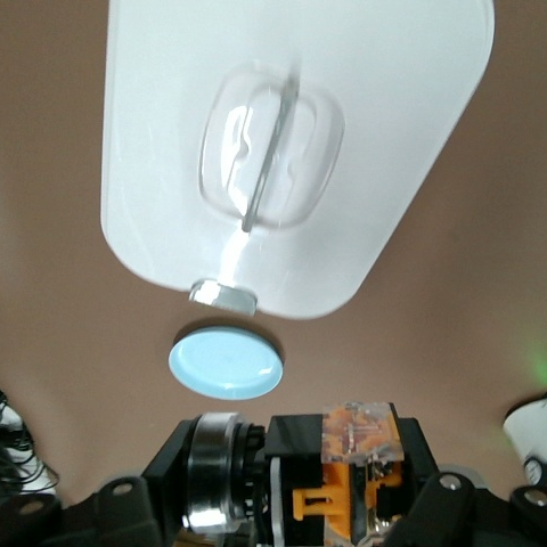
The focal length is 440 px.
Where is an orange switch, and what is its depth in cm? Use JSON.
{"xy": [339, 499], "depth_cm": 11.9}
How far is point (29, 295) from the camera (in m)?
0.650
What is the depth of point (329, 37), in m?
0.278
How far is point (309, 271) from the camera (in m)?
0.417
